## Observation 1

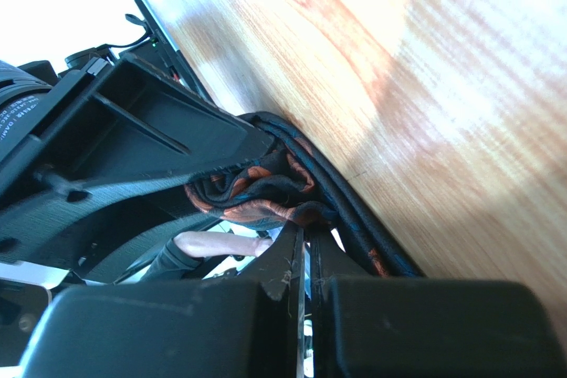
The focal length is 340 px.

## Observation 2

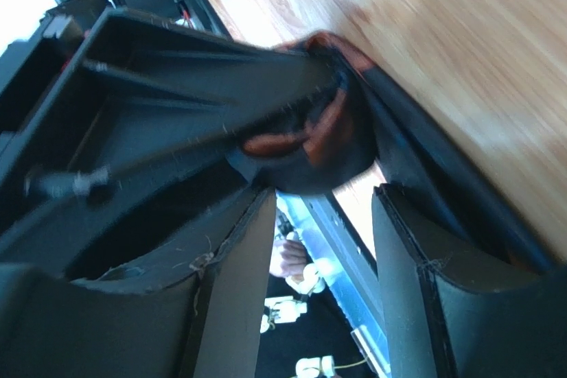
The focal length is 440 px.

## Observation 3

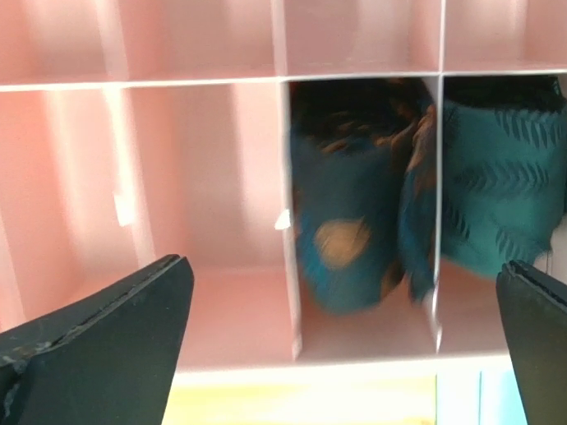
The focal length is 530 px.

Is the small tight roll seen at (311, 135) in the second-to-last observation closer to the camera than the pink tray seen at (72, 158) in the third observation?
yes
